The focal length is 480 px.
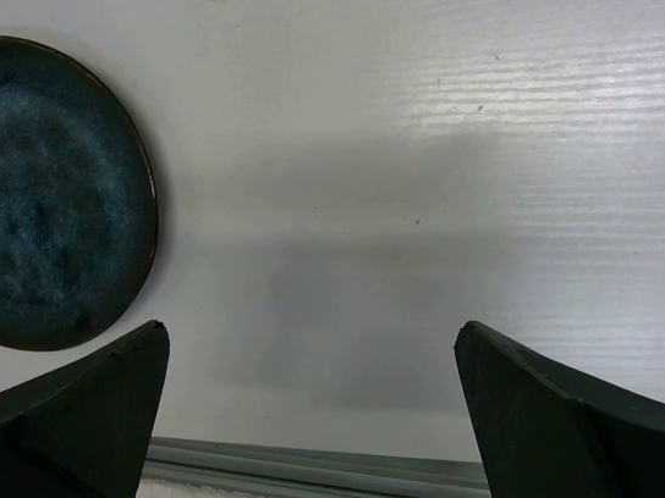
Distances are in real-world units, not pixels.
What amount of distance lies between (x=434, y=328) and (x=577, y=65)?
0.125 metres

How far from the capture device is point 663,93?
18.5 cm

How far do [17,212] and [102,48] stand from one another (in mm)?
103

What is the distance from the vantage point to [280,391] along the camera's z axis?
254 mm

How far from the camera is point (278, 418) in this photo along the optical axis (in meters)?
0.258

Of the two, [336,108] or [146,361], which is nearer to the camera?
[146,361]

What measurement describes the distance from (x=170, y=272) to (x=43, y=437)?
0.182 metres

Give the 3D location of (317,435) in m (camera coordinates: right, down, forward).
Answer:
(-0.008, 0.100, 0.254)

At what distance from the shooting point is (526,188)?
204 millimetres

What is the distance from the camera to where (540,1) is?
0.617 ft

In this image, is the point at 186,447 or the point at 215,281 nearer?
the point at 215,281

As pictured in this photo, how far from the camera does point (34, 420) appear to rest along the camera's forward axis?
0.075m

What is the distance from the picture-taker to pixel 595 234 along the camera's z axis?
0.201 meters

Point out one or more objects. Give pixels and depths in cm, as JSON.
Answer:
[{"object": "metal rail", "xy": [324, 468], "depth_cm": 25.8}]

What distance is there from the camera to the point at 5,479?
0.221 feet

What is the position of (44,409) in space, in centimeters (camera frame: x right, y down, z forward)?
(-4.9, 2.7, 7.9)

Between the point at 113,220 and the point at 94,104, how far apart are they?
0.189 feet

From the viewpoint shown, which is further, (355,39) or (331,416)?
(331,416)
